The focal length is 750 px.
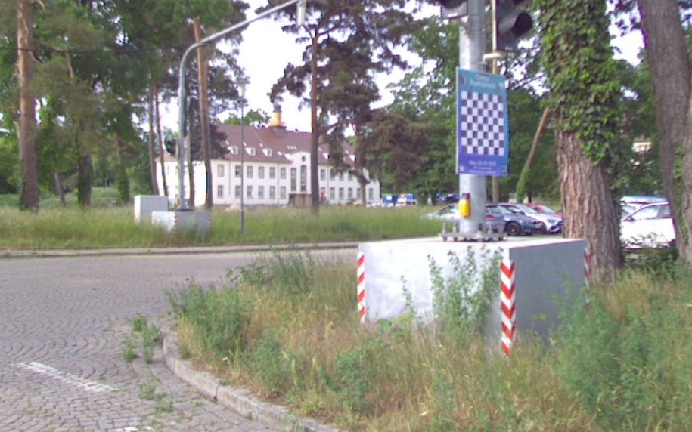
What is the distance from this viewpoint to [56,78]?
24390mm

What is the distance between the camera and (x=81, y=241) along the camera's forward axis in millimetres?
23531

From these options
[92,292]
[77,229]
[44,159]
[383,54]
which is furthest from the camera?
[383,54]

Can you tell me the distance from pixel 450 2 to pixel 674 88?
172 inches

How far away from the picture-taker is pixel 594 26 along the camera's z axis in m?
8.61

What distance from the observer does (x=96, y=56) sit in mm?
31407

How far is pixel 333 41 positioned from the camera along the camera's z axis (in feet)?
132

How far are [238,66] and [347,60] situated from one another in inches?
1013

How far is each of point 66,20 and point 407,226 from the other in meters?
14.9

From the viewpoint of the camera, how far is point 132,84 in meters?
36.3

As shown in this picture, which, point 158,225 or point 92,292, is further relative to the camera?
point 158,225

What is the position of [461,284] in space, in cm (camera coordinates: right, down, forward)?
(87, 50, 576)

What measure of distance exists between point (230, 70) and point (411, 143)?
31791 millimetres

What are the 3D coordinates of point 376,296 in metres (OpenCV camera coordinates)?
(0.32, 0.85, 8.33)

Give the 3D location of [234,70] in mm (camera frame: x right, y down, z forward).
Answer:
(-9452, -11926, 62961)

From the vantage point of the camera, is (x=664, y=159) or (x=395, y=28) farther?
(x=395, y=28)

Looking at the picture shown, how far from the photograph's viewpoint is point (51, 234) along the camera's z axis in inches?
925

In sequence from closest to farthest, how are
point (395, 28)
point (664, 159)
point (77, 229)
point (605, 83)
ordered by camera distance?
point (605, 83) → point (664, 159) → point (77, 229) → point (395, 28)

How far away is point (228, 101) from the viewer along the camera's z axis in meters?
77.6

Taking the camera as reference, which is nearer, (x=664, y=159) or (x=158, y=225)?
(x=664, y=159)

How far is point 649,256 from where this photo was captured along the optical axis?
10.1 m

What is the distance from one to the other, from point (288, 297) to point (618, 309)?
4188mm

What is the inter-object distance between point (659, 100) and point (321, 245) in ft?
57.2
